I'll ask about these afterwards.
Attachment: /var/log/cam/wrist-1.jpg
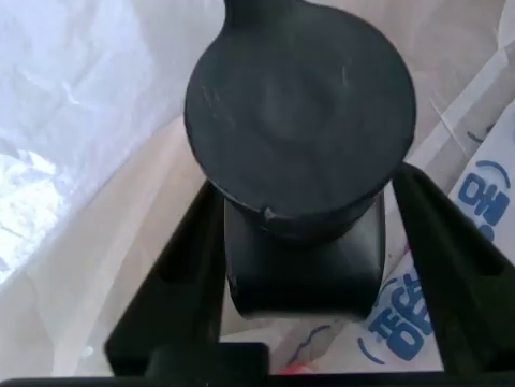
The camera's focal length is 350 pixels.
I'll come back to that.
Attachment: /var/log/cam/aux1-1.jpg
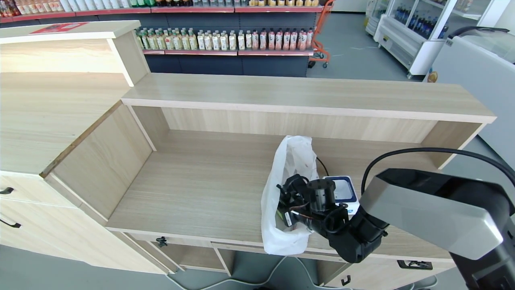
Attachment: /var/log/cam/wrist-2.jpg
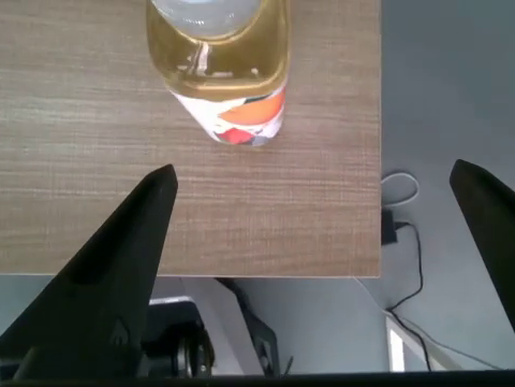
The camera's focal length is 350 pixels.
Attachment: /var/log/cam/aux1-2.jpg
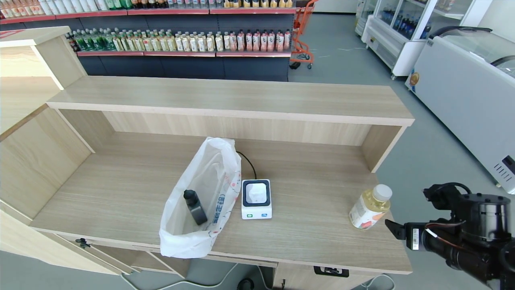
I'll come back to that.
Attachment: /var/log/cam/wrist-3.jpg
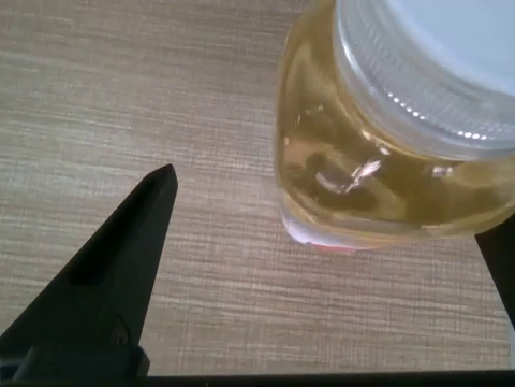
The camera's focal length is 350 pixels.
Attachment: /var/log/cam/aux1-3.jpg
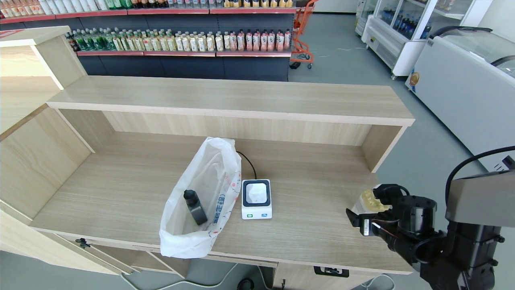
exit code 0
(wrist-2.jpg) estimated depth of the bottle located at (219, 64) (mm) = 143
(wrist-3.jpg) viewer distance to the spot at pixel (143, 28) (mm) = 253
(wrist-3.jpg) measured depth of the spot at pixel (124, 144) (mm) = 234
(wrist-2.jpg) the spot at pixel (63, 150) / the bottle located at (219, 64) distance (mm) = 210
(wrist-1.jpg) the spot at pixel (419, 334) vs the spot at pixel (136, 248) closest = spot at pixel (419, 334)
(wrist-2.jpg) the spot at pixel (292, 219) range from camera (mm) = 286
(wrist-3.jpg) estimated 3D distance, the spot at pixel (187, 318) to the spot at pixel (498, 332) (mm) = 184
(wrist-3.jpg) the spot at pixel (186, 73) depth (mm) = 244
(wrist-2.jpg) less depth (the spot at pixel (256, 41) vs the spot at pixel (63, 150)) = spot at pixel (256, 41)
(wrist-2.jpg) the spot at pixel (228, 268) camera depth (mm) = 284
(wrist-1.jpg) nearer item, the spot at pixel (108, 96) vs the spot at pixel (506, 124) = spot at pixel (506, 124)
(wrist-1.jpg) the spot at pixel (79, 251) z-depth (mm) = 191
